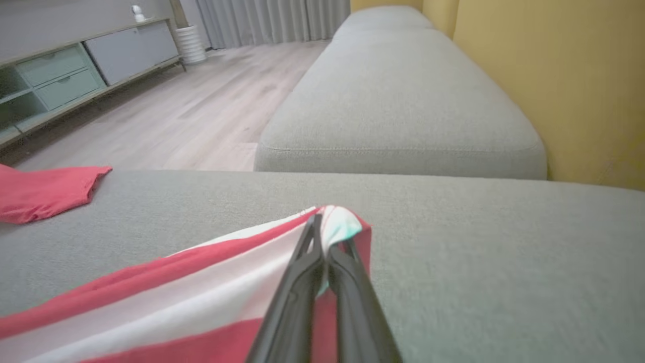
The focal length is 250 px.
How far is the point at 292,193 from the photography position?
11.86 inches

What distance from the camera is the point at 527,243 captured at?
21.4 centimetres

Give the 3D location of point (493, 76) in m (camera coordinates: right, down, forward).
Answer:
(0.479, -0.352, 0.680)

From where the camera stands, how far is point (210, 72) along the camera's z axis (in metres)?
2.442

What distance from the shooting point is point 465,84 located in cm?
55.5

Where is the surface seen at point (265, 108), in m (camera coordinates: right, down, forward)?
(-0.357, -0.587, 1.555)

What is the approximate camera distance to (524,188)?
28.2cm

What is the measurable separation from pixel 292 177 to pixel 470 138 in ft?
1.015

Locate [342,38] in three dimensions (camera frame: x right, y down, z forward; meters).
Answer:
(0.092, -0.763, 1.149)

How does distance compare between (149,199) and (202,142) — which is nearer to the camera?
(149,199)

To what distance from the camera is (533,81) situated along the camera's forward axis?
0.491 metres

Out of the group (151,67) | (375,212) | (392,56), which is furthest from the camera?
(151,67)

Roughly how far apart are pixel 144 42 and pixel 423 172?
274.1 centimetres

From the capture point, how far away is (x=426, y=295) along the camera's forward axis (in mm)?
185

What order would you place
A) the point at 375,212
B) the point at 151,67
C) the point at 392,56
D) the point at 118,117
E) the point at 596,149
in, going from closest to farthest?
1. the point at 375,212
2. the point at 596,149
3. the point at 392,56
4. the point at 118,117
5. the point at 151,67

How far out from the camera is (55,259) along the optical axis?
253 mm

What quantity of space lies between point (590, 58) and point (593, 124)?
104 mm

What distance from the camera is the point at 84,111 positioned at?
1.997 m

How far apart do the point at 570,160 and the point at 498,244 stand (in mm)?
328

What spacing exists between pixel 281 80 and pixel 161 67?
129.6 cm

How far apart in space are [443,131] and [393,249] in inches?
12.01

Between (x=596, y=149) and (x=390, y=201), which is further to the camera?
(x=596, y=149)

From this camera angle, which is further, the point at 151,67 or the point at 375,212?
the point at 151,67
